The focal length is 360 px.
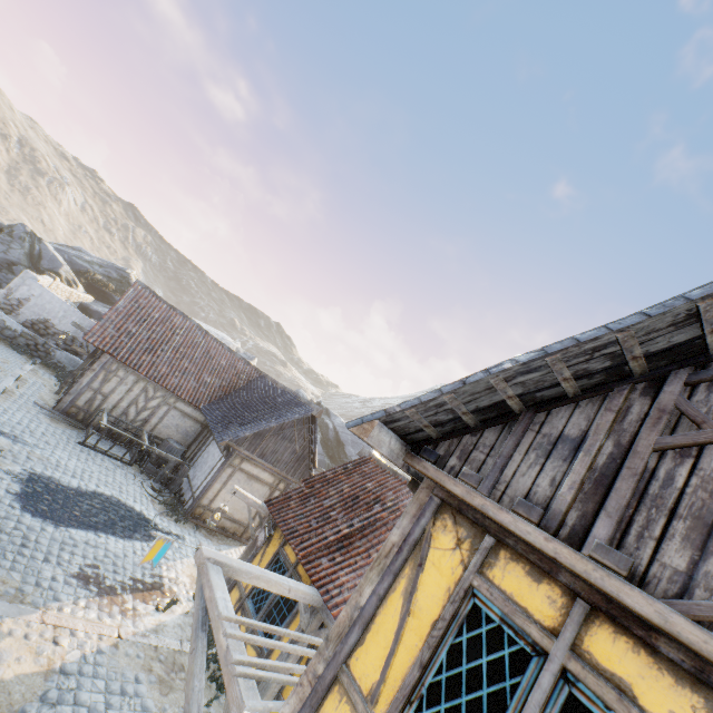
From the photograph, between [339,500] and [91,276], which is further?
[91,276]

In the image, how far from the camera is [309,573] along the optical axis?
7.68 meters

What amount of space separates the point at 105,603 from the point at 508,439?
362 inches

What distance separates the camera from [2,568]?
6805 mm

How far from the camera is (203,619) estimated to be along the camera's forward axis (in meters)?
5.20

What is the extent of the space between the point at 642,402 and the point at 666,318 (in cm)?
71

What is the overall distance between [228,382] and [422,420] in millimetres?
16665

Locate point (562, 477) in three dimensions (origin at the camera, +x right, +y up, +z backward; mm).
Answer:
(1671, -983, -2898)

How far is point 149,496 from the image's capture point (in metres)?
12.9

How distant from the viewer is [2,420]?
36.7 feet

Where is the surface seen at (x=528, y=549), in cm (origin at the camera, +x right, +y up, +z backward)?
(141, -159, -293)

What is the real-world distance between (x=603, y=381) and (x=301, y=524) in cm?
833

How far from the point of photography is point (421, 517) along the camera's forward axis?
3.74m

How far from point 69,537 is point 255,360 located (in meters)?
30.8

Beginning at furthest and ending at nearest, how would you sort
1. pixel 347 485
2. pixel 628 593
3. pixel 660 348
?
pixel 347 485 → pixel 660 348 → pixel 628 593

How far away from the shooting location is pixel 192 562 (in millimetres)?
10992

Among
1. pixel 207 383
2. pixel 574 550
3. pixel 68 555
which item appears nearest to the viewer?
pixel 574 550

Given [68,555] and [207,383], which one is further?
[207,383]

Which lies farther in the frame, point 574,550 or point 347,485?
point 347,485

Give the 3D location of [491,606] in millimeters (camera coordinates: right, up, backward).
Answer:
(1099, -2031, -2895)

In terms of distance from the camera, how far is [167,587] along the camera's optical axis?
9.27 meters

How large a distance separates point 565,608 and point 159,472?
49.3 ft

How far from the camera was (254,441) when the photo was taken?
46.1 ft
